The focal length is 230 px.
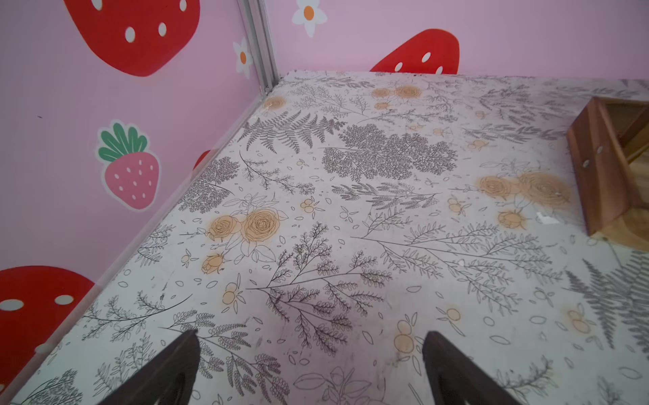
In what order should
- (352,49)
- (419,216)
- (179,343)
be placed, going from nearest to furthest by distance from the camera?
1. (179,343)
2. (419,216)
3. (352,49)

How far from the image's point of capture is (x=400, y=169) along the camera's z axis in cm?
24.9

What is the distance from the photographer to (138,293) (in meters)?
0.200

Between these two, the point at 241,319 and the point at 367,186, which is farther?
the point at 367,186

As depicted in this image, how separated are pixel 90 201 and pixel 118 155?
53 mm

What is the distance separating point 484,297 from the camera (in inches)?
6.40

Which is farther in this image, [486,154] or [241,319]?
[486,154]

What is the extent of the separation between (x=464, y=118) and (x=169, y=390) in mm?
362

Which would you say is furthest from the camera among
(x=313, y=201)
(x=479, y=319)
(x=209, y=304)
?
(x=313, y=201)

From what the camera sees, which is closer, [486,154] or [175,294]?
[175,294]

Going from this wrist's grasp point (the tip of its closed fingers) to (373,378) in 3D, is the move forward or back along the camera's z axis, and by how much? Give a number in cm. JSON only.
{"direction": "forward", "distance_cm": 4.9}

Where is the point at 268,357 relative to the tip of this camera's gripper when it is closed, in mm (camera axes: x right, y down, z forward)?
(-33, 45, 62)

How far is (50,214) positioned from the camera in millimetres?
205

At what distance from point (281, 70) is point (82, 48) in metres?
0.337

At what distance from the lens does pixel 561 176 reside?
21.9 cm

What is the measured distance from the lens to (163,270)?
21.1 centimetres

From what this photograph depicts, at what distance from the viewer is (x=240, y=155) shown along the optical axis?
0.303 m

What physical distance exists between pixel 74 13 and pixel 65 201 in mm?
160

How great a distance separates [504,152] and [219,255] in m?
0.313

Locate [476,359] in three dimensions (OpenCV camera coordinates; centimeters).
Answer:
(10.1, 8.8, 14.3)

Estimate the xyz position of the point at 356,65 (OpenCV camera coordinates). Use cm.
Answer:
(7.6, -25.8, 43.2)

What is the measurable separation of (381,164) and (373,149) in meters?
0.027

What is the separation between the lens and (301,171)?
268mm

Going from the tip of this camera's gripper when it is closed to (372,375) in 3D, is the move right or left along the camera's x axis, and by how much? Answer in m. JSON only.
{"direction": "right", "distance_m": 0.036}

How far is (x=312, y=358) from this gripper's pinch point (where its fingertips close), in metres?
0.073

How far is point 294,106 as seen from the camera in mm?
364

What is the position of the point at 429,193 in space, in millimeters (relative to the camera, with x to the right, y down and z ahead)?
(111, -15, 224)
